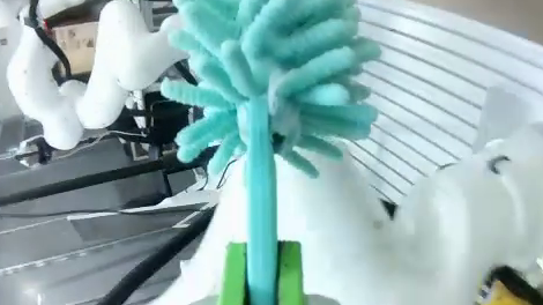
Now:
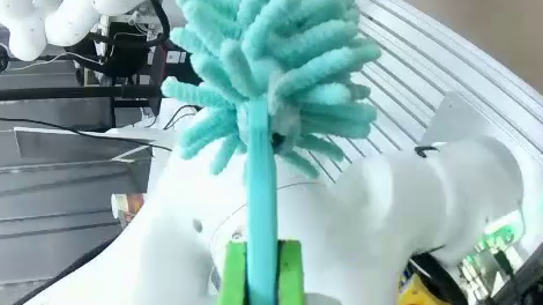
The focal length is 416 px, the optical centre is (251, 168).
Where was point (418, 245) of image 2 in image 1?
[496, 258]
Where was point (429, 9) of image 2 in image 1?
[449, 8]
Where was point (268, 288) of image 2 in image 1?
moved
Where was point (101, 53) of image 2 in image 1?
[142, 126]
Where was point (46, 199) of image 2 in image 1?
[118, 275]
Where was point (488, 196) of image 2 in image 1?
out of view
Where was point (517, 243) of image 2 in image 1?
out of view
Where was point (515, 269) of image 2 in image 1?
out of view
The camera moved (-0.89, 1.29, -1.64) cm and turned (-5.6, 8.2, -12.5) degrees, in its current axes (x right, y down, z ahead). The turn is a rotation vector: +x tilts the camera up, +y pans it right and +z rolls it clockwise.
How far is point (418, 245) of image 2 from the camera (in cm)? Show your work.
In image 1: (496, 258)
Lens distortion: too large to triangulate
Depth by eye ≈ 36.1 cm
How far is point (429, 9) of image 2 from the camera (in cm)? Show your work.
In image 1: (449, 8)
Lens distortion: too large to triangulate
Depth by eye ≈ 41.0 cm
